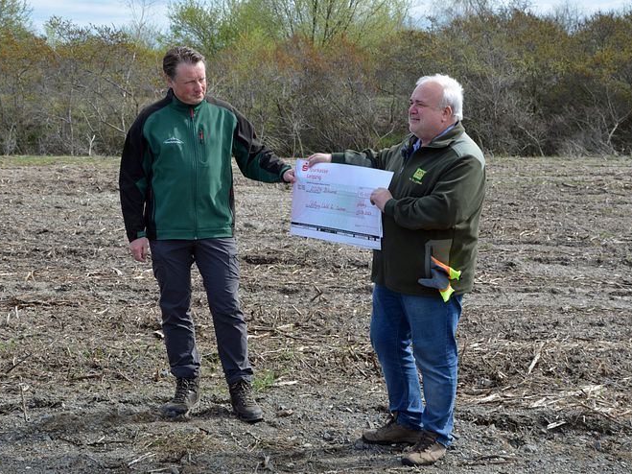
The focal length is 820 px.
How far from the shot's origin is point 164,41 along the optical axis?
3626 centimetres

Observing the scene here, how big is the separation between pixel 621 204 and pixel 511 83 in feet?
51.8

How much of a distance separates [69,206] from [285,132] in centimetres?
1635

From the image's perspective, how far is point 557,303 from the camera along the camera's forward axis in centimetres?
740

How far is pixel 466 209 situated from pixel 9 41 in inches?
1101

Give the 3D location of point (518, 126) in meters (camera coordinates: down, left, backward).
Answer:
(-3.45, -6.31, -25.64)

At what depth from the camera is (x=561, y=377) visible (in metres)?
5.63

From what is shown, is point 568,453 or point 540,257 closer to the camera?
point 568,453

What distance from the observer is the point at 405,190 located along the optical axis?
4.16m

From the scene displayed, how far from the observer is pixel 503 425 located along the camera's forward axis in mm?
4867

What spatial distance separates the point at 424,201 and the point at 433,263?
0.32 meters

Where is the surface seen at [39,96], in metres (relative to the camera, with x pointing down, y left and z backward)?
(-4.69, 9.22, -27.41)

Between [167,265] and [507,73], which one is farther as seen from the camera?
[507,73]

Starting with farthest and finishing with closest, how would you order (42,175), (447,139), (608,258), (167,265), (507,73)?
(507,73), (42,175), (608,258), (167,265), (447,139)

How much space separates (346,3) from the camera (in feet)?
123

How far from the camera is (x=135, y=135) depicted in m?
4.67

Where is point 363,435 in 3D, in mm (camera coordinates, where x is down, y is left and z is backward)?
(1109, -269, -4606)

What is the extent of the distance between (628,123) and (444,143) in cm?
2380

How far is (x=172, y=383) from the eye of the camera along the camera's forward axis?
5497 mm

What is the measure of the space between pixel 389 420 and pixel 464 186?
4.86ft

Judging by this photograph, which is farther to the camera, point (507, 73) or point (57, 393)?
point (507, 73)

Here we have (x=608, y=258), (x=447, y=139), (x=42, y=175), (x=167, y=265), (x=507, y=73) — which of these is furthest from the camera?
(x=507, y=73)

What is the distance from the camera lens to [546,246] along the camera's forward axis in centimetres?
952
